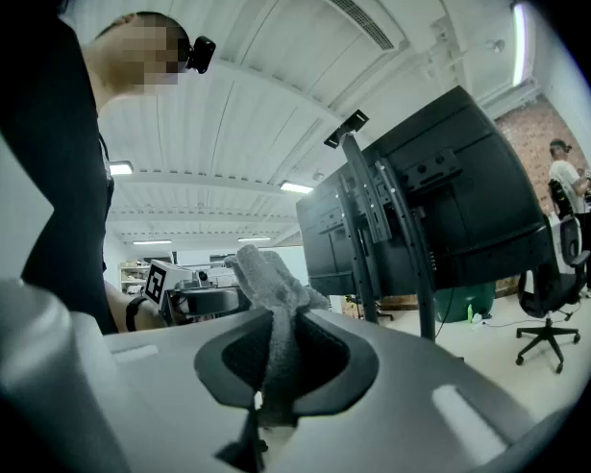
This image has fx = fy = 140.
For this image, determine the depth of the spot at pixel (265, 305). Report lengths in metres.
Approximately 0.10 metres.
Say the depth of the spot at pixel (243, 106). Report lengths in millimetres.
Approximately 1213 millimetres.
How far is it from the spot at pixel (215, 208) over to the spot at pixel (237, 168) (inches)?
Approximately 60 inches.
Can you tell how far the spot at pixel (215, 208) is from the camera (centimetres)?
Approximately 324 centimetres.
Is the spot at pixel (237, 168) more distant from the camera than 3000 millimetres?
No.
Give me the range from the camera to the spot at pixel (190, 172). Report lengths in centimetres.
Approximately 195 centimetres.
